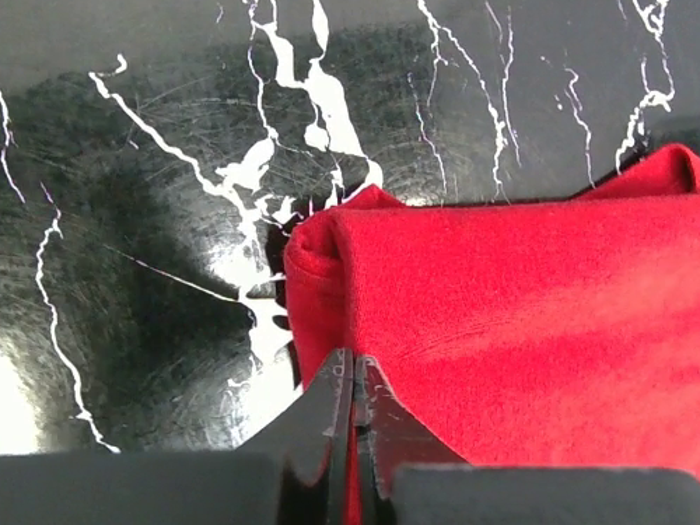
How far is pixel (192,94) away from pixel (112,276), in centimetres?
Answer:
5.6 centimetres
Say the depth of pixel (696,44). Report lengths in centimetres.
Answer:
23.6 centimetres
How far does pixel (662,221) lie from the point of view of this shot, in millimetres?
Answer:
211 millimetres
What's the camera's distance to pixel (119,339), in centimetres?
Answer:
15.7 centimetres
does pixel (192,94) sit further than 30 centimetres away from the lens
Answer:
no
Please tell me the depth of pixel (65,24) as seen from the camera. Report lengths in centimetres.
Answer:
14.4 centimetres
